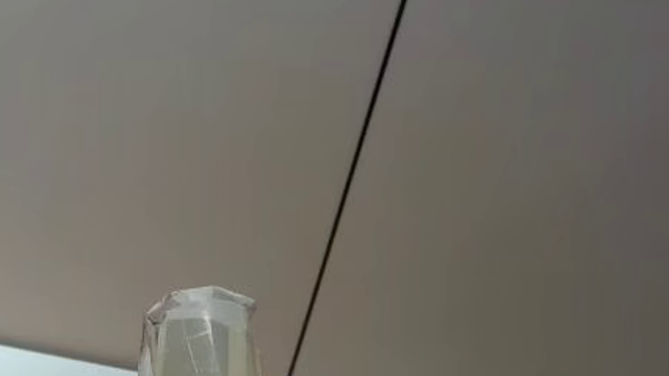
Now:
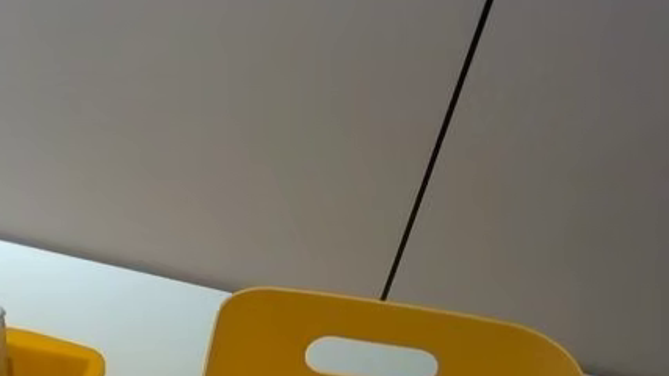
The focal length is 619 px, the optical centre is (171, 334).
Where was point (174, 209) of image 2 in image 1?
[94, 296]
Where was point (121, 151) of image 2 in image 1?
[41, 243]
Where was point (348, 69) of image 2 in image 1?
[252, 173]
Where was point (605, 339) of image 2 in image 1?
out of view
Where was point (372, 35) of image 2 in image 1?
[272, 145]
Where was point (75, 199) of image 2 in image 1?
out of view
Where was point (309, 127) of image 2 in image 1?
[219, 223]
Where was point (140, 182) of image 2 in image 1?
[60, 272]
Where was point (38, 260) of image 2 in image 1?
out of view
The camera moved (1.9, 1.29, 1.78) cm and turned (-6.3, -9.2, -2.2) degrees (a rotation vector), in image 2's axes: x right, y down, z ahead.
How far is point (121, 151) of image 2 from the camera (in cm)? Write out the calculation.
Same point in image 1: (41, 243)
Lens distortion: small
Without the rotation = (41, 243) rotated by (6.3, 9.2, 2.2) degrees = (145, 171)
Disparity in x = 145 - 121 = 24 px
Pixels from centre = 145 - 171 = -26 px
Depth = (focal length * move right - pixels from centre * move ahead) / disparity = (619 * 1.9 - (-26) * 1.78) / 24 = (1176.1 - (-46.28)) / 24 = 1222.38 / 24 = 50.9 cm
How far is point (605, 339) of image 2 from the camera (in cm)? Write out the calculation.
Same point in image 1: out of view, so can't triangulate
Depth: about 50.3 cm
